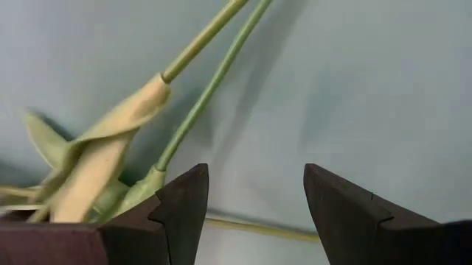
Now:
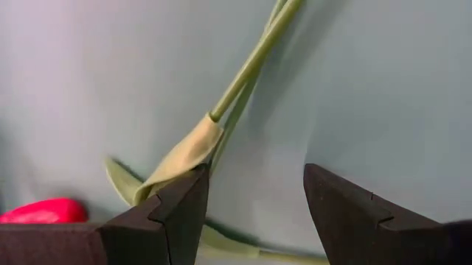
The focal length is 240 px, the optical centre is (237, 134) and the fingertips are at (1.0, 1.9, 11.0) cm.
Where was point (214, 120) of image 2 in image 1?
[166, 81]
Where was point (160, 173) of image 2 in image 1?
[99, 131]
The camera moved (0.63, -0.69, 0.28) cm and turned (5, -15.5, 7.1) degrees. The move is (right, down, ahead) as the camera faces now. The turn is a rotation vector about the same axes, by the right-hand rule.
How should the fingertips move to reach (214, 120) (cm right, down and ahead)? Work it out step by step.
Same point in image 1: (166, 81)
Lens distortion: small
Corrected for the turn = (166, 81) rotated by (-5, 15.5, -7.1) degrees = (229, 109)
Disparity in x = 229 - 214 = 15 px
Pixels from centre = 229 - 237 = -8 px
Depth = (focal length * move right - pixels from centre * move ahead) / disparity = (240 * 0.63 - (-8) * 0.28) / 15 = (151.2 - (-2.24)) / 15 = 153.44 / 15 = 10.2 cm
Right of the camera = (x - centre x) * depth / focal length = (214 - 237) * 10.2 / 240 = -1.0 cm
Down from the camera = (y - centre y) * depth / focal length = (120 - 134) * 10.2 / 240 = -0.6 cm
From the fingertips = (right, down, depth) - fingertips = (-1.0, -0.6, 10.2) - (1.0, 1.9, 11.0) = (-2.0, -2.5, -0.8) cm
Between the fingers? no
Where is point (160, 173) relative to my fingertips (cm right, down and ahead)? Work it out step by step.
Same point in image 1: (99, 131)
Lens distortion: small
Corrected for the turn = (99, 131) rotated by (-5, 15.5, -7.1) degrees = (177, 163)
Disparity in x = 177 - 160 = 17 px
Pixels from centre = 177 - 237 = -60 px
Depth = (focal length * move right - pixels from centre * move ahead) / disparity = (240 * 0.63 - (-60) * 0.28) / 17 = (151.2 - (-16.8)) / 17 = 168 / 17 = 9.9 cm
Right of the camera = (x - centre x) * depth / focal length = (160 - 237) * 9.9 / 240 = -3.2 cm
Down from the camera = (y - centre y) * depth / focal length = (173 - 134) * 9.9 / 240 = 1.6 cm
From the fingertips = (right, down, depth) - fingertips = (-3.2, 1.6, 9.9) - (1.0, 1.9, 11.0) = (-4.2, -0.3, -1.1) cm
Between the fingers? maybe
